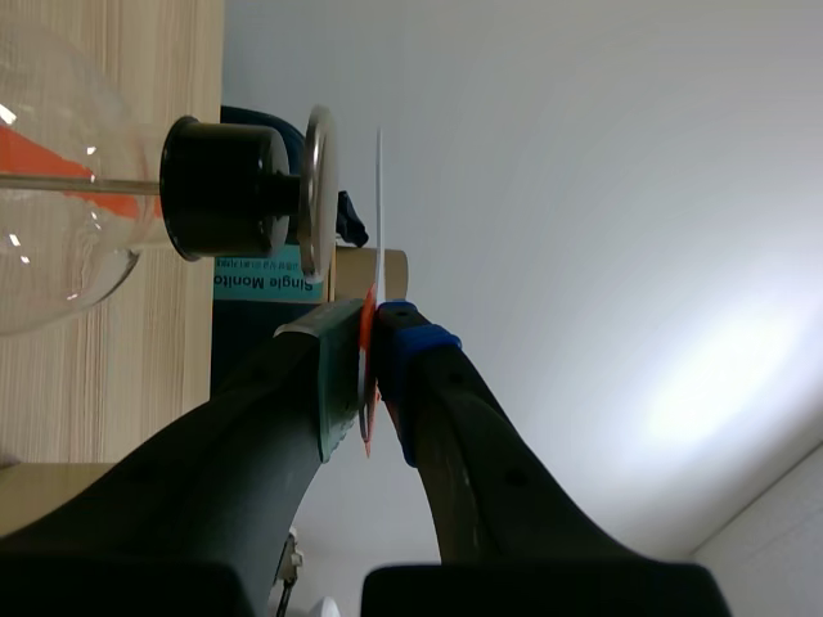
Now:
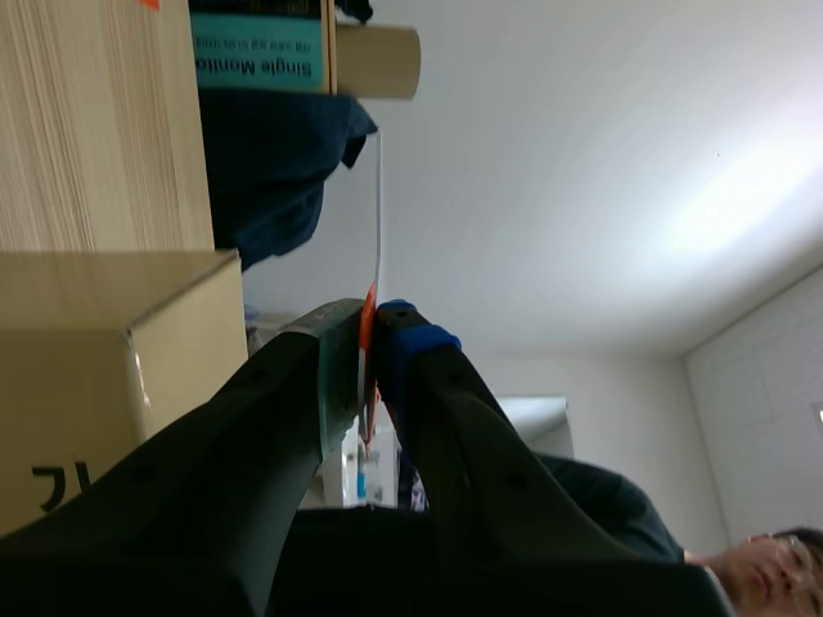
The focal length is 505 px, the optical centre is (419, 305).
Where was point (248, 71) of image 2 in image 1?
[258, 286]
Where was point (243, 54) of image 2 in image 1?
[255, 272]
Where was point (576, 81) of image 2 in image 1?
[548, 286]
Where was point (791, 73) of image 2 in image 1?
[733, 280]
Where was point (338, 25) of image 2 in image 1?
[339, 247]
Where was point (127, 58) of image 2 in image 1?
[161, 285]
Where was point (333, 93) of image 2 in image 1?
[331, 299]
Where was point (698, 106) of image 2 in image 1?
[659, 306]
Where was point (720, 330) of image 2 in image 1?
[723, 523]
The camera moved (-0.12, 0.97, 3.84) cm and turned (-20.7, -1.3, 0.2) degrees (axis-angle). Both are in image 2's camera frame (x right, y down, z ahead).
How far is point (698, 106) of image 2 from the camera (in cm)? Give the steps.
Match in image 1: (659, 306)
Lens distortion: small
Without the rotation = (659, 306) rotated by (20.7, 1.3, -0.2) degrees = (690, 113)
Disparity in x = 690 - 698 = -8 px, too small to triangulate
Estimated depth: about 112.1 cm
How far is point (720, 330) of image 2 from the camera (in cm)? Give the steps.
Match in image 1: (723, 523)
Lens distortion: small
Without the rotation = (723, 523) rotated by (20.7, 1.3, -0.2) degrees = (714, 329)
Disparity in x = 714 - 720 = -6 px, too small to triangulate
Estimated depth: about 219.2 cm
